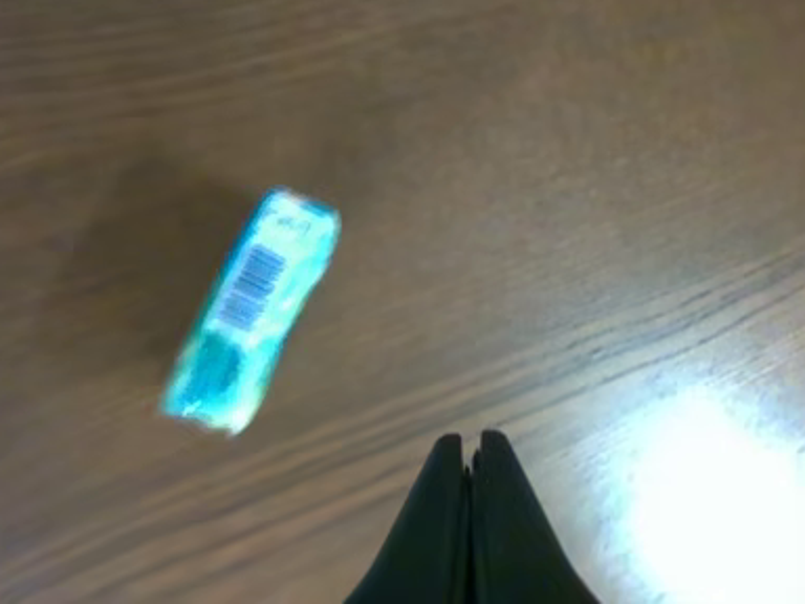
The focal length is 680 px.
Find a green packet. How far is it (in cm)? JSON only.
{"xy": [277, 261], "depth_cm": 21.0}
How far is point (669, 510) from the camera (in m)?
0.308
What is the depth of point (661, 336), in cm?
31.5
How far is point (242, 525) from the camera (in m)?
0.249
